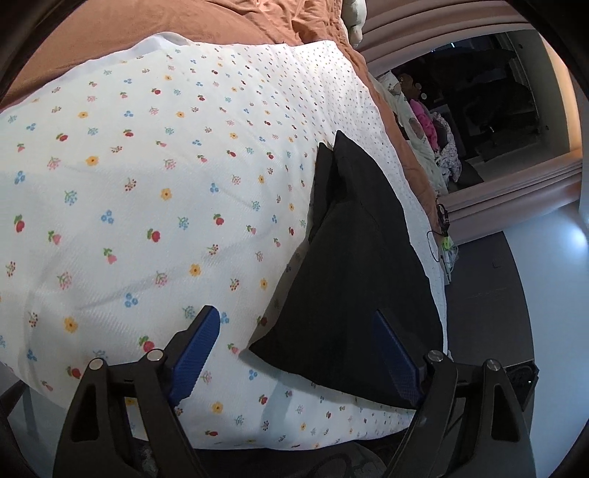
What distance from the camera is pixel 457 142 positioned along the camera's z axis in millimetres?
1874

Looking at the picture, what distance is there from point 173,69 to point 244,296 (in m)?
0.197

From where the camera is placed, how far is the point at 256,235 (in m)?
0.157

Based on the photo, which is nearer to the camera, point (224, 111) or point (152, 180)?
point (152, 180)

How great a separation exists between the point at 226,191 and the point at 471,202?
204.9 cm

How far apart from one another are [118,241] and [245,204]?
0.299ft

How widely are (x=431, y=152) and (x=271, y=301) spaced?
6.053ft

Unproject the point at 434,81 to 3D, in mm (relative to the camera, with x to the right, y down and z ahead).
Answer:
(1152, -1356, 1193)

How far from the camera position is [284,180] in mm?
199

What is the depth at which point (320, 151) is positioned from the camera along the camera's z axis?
0.269 meters

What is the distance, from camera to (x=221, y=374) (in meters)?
0.108

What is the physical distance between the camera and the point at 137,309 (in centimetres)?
8.4

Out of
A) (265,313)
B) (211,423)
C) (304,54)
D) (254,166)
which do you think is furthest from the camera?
(304,54)

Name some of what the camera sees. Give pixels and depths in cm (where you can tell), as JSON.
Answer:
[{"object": "dark floor", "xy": [486, 302]}, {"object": "black clothes", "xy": [353, 279]}, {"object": "brown blanket", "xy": [116, 27]}, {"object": "white sheet", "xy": [147, 191], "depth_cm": 10.3}]

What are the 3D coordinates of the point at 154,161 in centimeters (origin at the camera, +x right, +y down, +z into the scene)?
(-8.2, -5.1, 10.9)

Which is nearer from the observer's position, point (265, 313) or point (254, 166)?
point (265, 313)

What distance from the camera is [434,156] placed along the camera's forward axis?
1447 mm

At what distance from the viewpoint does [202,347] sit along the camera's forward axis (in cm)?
8.4
